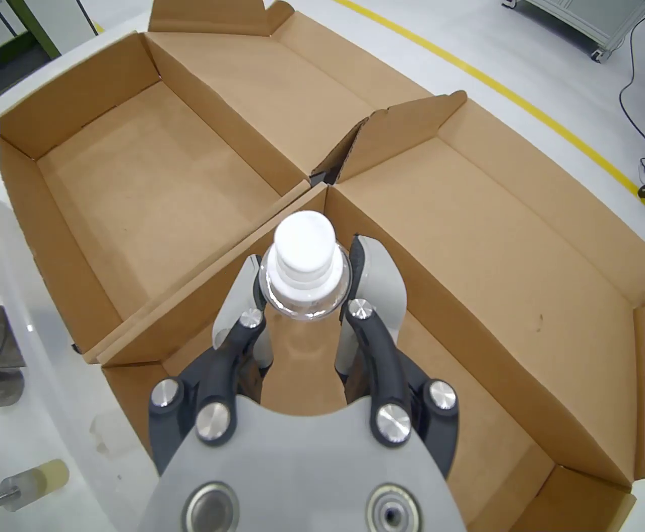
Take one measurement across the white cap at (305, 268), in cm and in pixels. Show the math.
True span ≈ 3.4 cm
Opposite edges: (288, 215), (316, 300)
Span in pixels = sqrt((316 - 288)^2 + (300 - 215)^2) = 89 px
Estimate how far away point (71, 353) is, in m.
0.218
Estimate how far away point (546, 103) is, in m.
1.297
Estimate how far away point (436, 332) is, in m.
0.217
